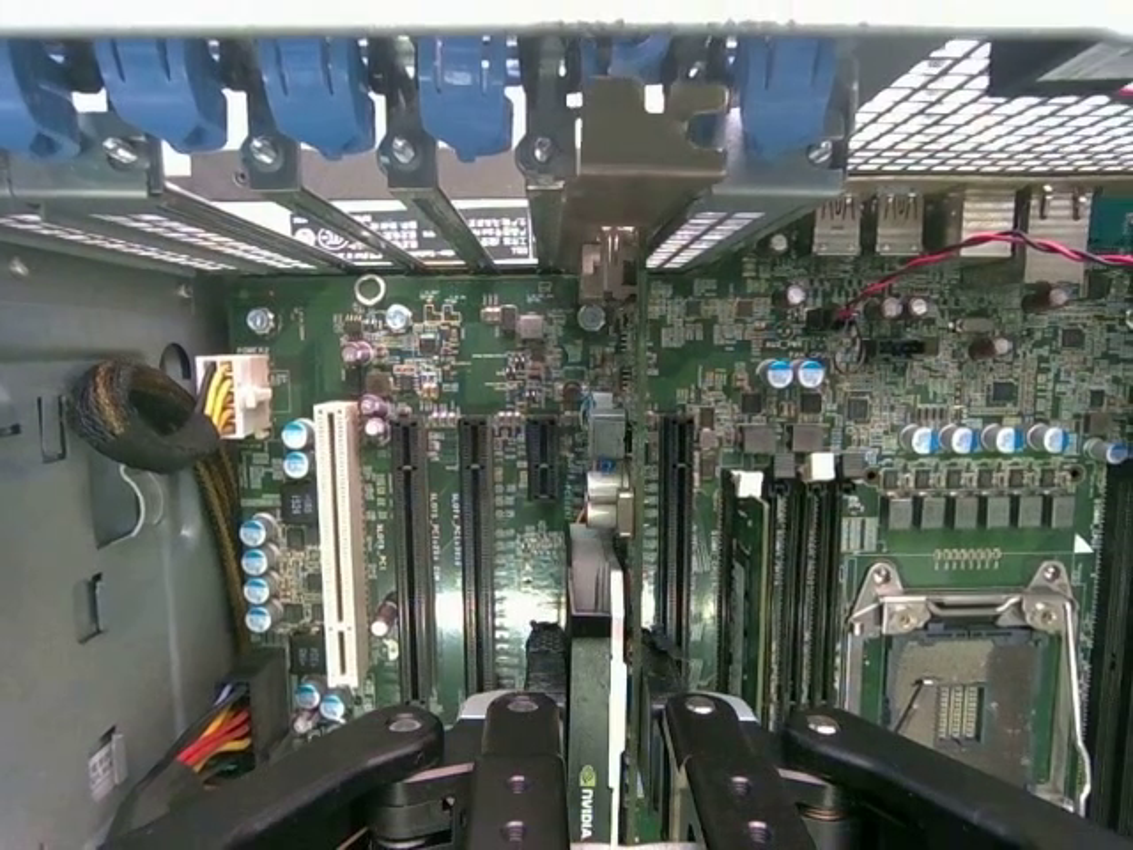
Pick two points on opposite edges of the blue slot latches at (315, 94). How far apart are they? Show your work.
Physical size ≈ 1.2 cm
Opposite edges: (270, 105), (365, 83)
Size in the image = √((365 − 270)² + (105 − 83)²) = 98 px
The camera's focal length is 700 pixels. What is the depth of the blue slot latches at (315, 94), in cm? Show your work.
Depth = focal length × physical size ÷ size in the image = 700 × 1.2 ÷ 98 = 8.6 cm
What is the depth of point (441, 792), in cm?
9.1
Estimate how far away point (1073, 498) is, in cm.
21.9
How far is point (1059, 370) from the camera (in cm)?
21.6
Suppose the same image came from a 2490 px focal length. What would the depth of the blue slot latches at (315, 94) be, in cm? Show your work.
Depth = focal length × physical size ÷ size in the image = 2490 × 1.2 ÷ 98 = 30.5 cm
